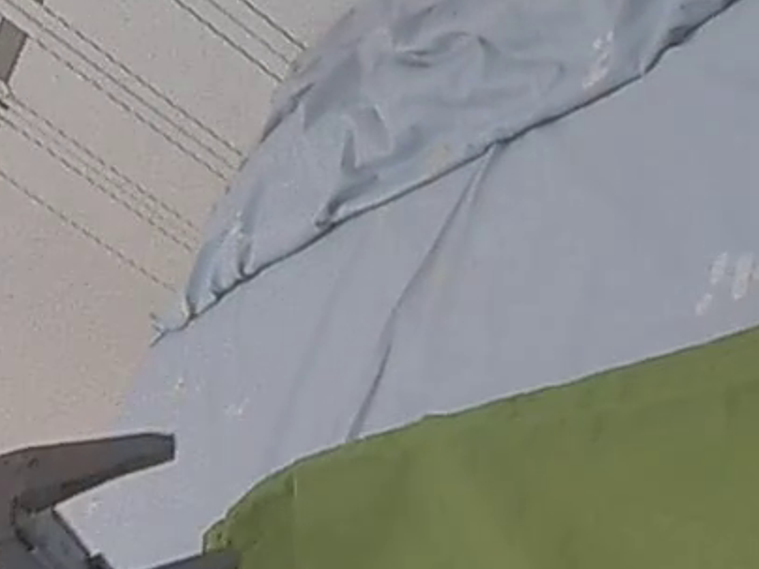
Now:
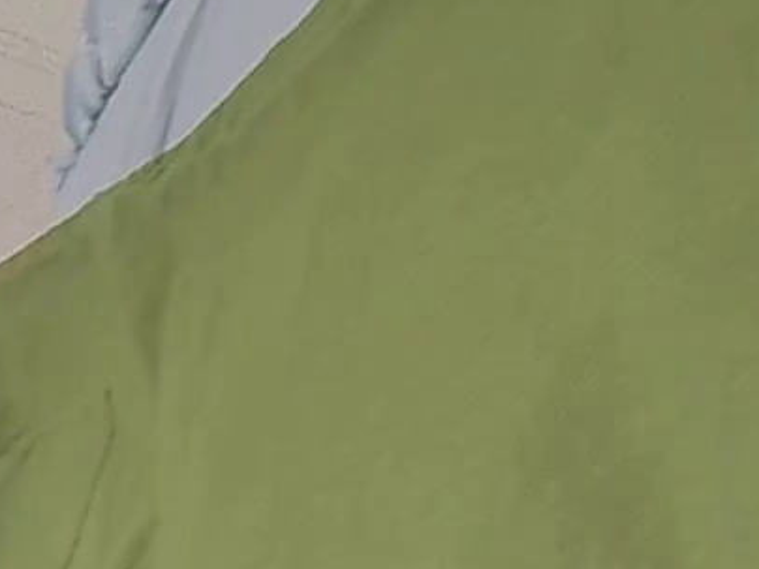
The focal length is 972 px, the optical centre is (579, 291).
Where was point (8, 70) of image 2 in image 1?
[101, 204]
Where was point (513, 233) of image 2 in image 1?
out of view
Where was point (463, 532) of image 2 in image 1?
out of view
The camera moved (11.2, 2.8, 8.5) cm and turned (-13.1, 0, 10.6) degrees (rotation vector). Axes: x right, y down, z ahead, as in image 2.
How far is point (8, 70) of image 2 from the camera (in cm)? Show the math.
Same point in image 1: (101, 204)
Lens distortion: too large to triangulate
Depth ≈ 207.9 cm
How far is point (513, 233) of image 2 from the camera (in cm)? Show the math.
Same point in image 1: out of view, so can't triangulate
Depth ≈ 14.8 cm
